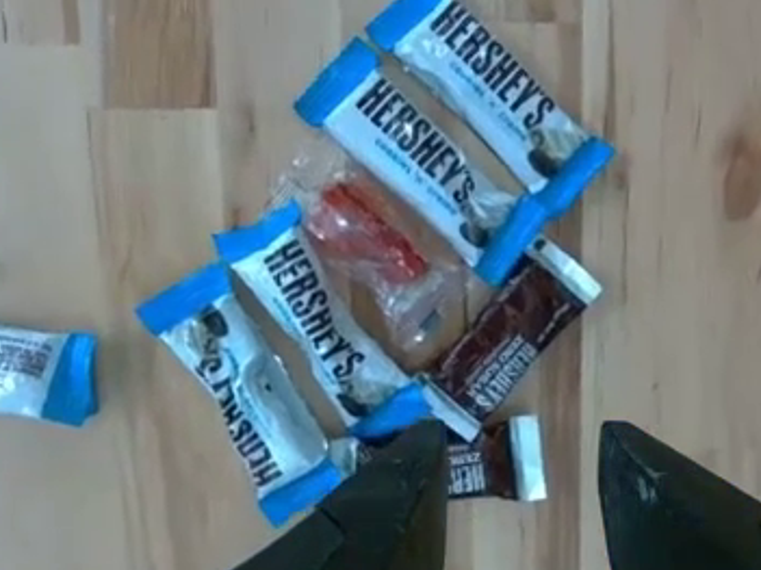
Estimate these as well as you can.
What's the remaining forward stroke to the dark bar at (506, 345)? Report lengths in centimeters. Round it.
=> 15
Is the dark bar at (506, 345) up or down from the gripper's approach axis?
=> down
